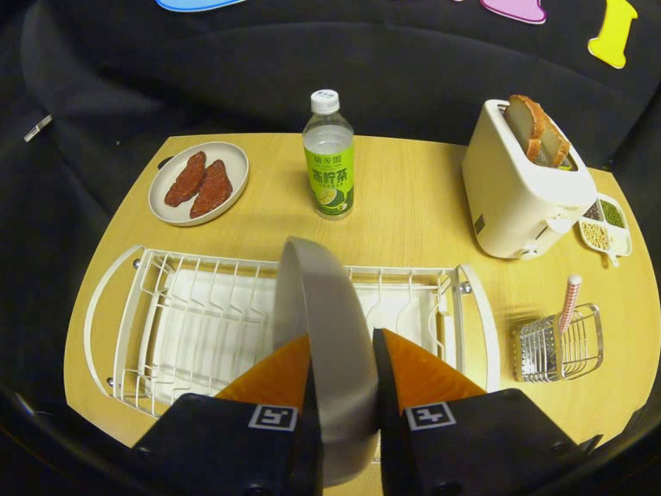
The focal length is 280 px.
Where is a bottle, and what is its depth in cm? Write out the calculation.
Location: (328, 156)
Endpoints: (305, 153), (353, 153)
Span in pixels = 353 - 305 = 48 px
Actual span ≈ 5.6 cm
Distance = focal length * actual span / span in pixels = 280 * 5.6 / 48 = 32.7 cm
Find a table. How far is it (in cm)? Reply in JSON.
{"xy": [413, 217], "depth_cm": 43.0}
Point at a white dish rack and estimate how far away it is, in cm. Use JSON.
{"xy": [197, 321], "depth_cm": 31.7}
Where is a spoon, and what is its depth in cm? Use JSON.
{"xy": [568, 303], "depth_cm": 20.9}
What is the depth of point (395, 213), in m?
0.436
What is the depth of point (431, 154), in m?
0.527
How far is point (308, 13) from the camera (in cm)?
35.8
